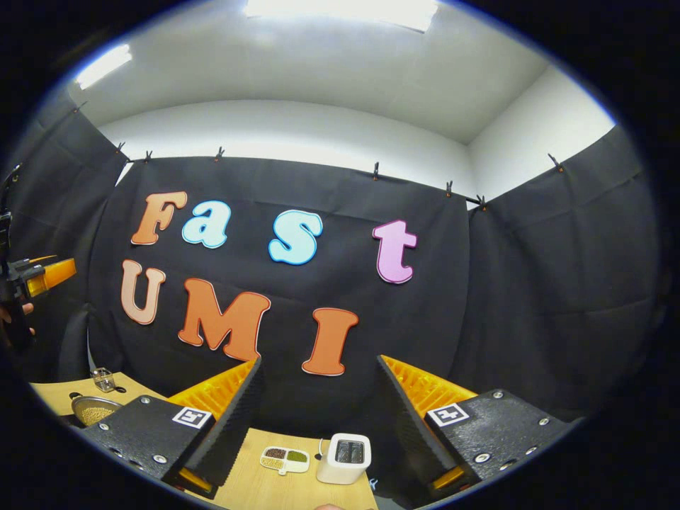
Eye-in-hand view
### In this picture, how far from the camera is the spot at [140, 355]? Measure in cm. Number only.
67.5

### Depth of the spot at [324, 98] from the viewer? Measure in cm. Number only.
181.6

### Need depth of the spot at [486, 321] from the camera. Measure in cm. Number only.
79.9

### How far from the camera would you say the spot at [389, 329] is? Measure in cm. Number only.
86.8

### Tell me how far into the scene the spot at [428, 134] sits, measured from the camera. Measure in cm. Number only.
203.8

